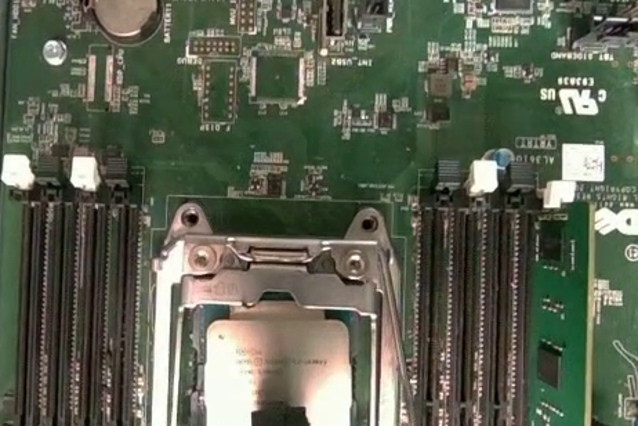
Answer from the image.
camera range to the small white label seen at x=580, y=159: 17.0 centimetres.
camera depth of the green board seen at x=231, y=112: 17.4 centimetres.
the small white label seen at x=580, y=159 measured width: 1.3 centimetres.
